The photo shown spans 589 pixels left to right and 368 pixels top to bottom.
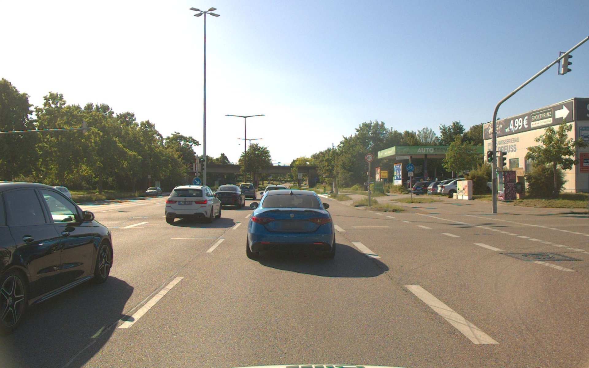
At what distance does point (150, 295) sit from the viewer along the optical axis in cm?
689

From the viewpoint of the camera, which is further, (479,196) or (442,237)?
(479,196)

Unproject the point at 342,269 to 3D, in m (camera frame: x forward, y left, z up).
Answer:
(9.15, -0.81, -1.56)

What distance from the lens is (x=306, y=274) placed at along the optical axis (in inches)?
342

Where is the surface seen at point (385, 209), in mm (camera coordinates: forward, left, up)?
(30583, -5309, -1696)

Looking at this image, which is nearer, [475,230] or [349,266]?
[349,266]

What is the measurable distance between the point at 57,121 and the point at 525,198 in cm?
5094

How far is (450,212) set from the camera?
27522 millimetres

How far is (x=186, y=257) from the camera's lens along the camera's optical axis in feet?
34.0

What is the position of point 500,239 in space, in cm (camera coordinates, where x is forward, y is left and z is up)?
(1418, -575, -161)

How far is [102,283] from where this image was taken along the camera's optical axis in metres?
7.63

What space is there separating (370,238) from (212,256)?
18.1ft

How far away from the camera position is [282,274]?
28.5ft

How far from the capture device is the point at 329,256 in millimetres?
10083

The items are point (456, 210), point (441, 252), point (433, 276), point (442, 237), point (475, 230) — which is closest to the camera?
point (433, 276)

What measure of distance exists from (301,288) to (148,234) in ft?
29.8

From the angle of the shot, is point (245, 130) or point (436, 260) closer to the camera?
point (436, 260)

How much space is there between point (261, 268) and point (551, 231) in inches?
447

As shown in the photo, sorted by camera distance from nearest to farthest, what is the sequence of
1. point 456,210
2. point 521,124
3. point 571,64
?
1. point 571,64
2. point 456,210
3. point 521,124

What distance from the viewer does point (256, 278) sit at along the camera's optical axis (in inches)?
327

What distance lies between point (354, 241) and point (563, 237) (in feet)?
20.9

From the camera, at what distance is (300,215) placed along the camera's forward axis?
942 centimetres

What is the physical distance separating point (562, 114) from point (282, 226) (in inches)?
1248
